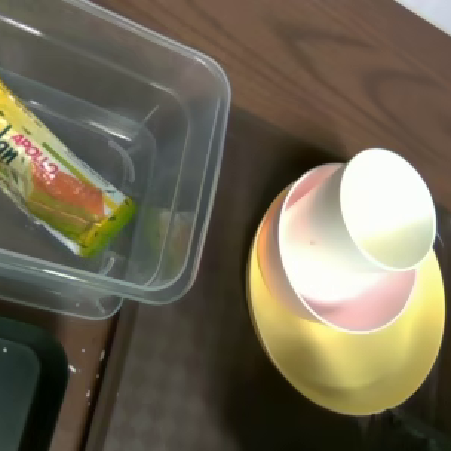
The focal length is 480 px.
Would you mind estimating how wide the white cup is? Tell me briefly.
About 3.2 inches across.
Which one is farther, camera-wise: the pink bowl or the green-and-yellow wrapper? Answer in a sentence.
The more distant is the pink bowl.
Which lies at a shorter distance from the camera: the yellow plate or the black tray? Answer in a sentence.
The black tray is nearer.
